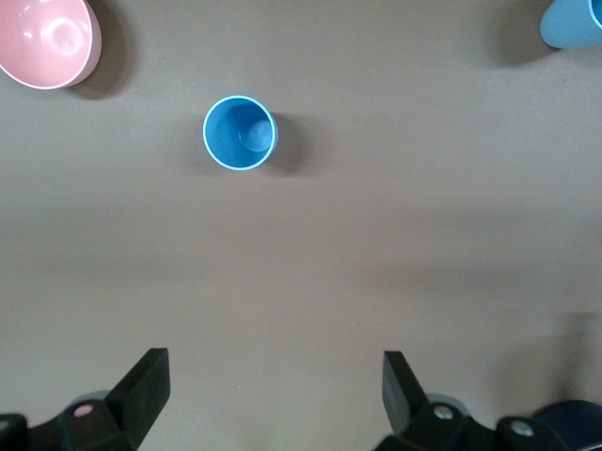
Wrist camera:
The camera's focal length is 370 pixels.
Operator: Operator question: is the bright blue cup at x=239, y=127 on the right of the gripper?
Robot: no
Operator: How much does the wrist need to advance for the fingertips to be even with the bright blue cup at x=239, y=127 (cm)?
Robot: Along the gripper's pointing direction, the bright blue cup at x=239, y=127 lies ahead of the fingertips by 33.7 centimetres.
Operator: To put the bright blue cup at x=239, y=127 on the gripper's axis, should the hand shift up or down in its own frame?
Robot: To aim directly at the bright blue cup at x=239, y=127, the end effector must shift, in its own frame, up.
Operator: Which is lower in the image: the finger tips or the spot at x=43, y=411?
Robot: The spot at x=43, y=411 is lower in the image.
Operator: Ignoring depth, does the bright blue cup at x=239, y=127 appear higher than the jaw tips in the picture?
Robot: Yes.
